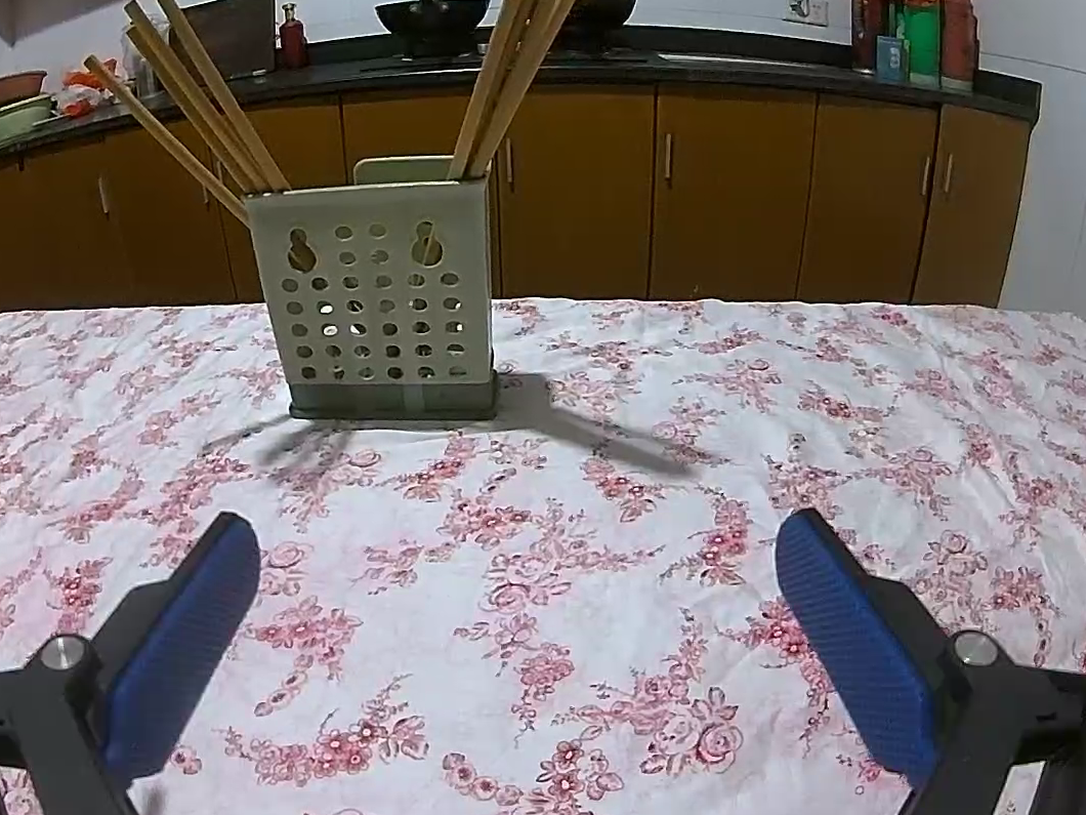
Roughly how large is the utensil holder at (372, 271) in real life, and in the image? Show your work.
True span ≈ 15.5 cm
Edge pixels: (364, 160), (376, 418)
Span in the image = √((376 - 364)² + (418 - 160)²) = 258 px
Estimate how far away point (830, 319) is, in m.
0.48
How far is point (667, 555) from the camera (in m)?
0.27
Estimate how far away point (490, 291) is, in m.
0.35
